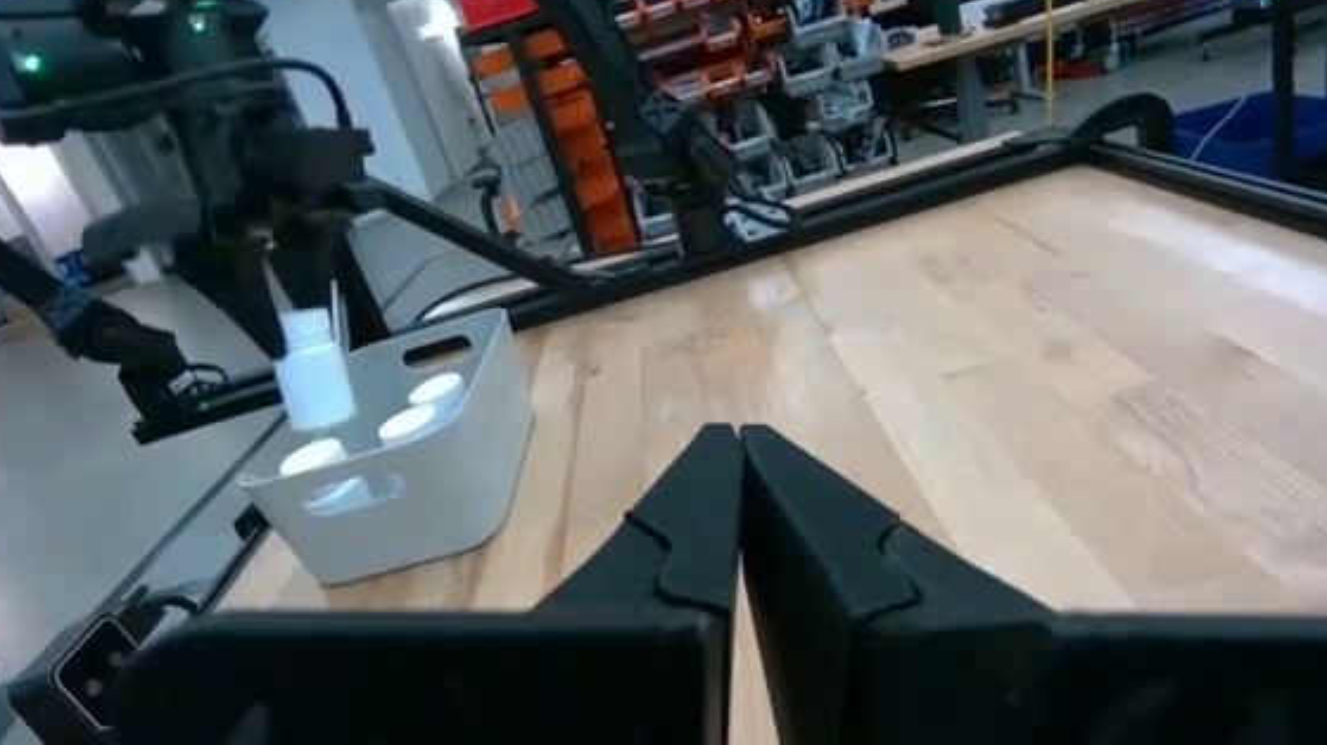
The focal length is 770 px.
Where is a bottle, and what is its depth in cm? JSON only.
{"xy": [312, 366], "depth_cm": 46.7}
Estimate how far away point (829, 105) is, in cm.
258.0
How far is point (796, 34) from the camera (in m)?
2.49
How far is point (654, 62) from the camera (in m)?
2.59
